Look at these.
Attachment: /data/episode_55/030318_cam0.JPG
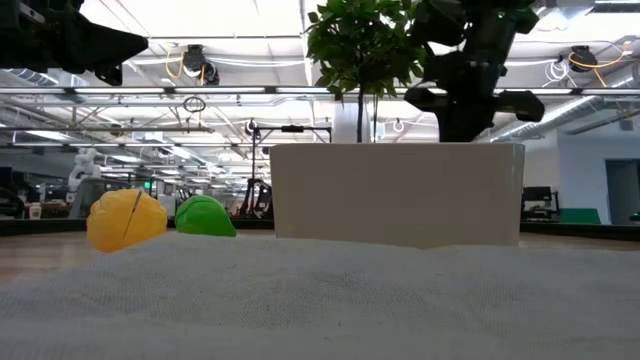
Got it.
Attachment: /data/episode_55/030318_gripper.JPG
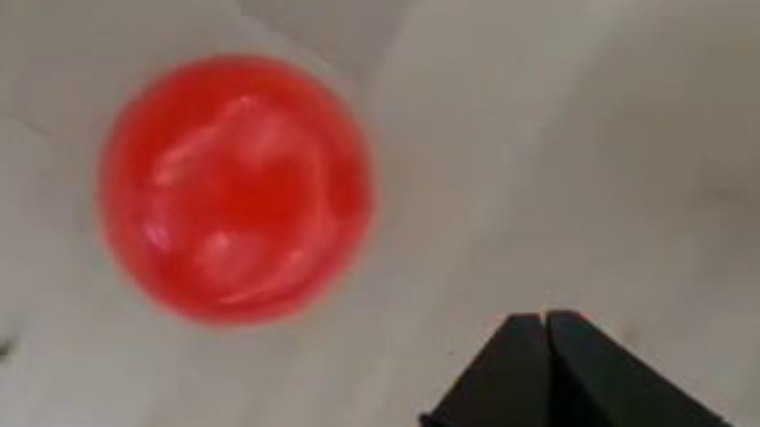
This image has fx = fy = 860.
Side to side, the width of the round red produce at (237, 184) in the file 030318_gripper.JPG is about 5.1 centimeters.
